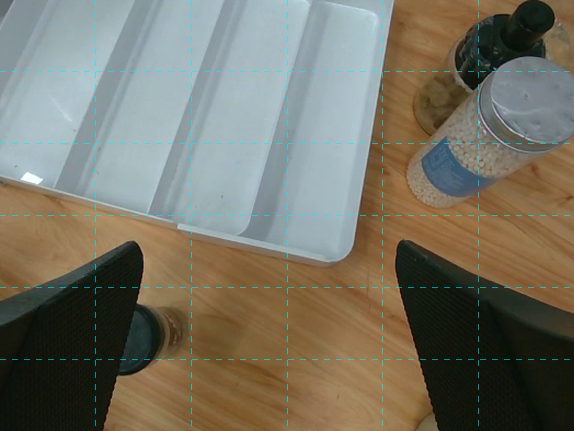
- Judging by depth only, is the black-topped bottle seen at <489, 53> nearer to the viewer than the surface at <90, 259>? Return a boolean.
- true
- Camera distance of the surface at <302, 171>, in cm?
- 38.1 cm
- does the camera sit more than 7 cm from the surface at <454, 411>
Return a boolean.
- true
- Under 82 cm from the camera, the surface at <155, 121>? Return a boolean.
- true
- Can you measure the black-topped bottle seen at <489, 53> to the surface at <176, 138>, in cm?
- 25.5 cm
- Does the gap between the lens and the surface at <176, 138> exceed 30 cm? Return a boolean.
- true
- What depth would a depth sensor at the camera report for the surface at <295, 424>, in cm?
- 33.8 cm
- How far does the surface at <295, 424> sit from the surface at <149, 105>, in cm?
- 30.1 cm
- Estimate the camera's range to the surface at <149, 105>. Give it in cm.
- 38.6 cm
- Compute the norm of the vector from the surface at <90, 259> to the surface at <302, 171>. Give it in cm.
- 19.9 cm
